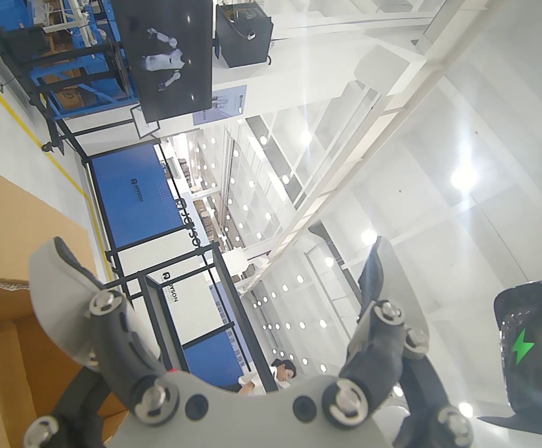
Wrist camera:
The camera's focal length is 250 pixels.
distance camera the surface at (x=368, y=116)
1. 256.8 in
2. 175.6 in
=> 2
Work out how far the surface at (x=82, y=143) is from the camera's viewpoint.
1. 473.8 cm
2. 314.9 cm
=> 2
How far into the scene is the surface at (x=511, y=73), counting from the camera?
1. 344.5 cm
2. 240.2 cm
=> 1
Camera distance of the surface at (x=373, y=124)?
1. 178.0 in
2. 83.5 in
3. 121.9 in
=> 1
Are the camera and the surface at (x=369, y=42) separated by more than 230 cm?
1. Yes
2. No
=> 1
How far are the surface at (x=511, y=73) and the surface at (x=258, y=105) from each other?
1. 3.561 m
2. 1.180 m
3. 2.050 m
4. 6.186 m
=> 1
